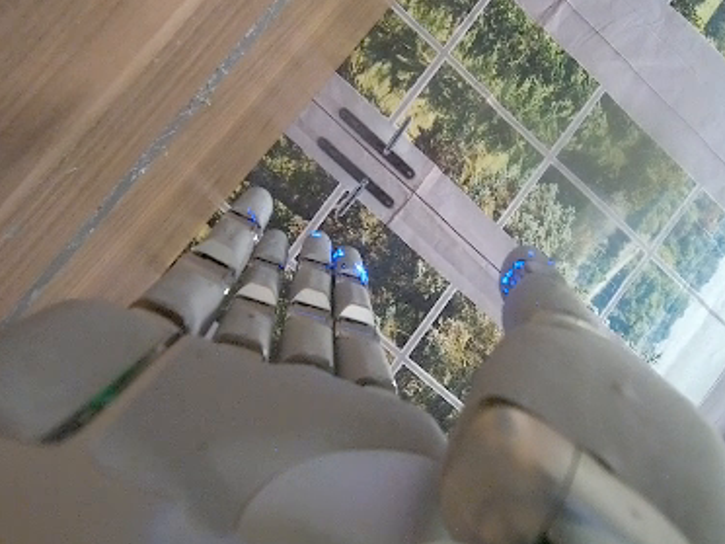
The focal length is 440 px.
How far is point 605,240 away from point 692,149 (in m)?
0.173

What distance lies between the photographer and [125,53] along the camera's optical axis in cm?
20.1

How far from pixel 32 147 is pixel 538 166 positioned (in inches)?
21.68

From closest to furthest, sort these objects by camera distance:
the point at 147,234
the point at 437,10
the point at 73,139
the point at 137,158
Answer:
the point at 73,139 < the point at 137,158 < the point at 147,234 < the point at 437,10

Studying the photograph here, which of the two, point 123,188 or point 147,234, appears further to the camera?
point 147,234

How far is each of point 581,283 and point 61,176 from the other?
592 millimetres

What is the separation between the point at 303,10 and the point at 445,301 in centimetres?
37.0

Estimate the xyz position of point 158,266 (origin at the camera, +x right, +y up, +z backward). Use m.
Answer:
(-0.228, 0.006, -0.500)

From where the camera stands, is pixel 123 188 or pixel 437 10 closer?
pixel 123 188

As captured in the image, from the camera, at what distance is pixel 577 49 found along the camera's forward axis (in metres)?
0.572

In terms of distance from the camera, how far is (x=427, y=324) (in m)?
0.585

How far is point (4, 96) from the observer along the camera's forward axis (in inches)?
6.41

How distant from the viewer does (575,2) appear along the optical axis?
56.8cm

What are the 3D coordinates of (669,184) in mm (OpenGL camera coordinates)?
(431, 114, -592)

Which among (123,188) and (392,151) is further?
(392,151)

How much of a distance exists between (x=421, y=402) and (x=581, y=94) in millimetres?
444

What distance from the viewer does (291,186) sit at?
55.6cm

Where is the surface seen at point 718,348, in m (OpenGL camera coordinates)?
(0.516, -0.102, -0.614)

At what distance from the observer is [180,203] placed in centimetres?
41.5

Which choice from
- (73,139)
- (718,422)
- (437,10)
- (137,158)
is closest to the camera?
(73,139)

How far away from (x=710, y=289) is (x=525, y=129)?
34.5 centimetres

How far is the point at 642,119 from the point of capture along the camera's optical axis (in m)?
0.583

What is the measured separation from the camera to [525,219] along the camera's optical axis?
23.02 inches
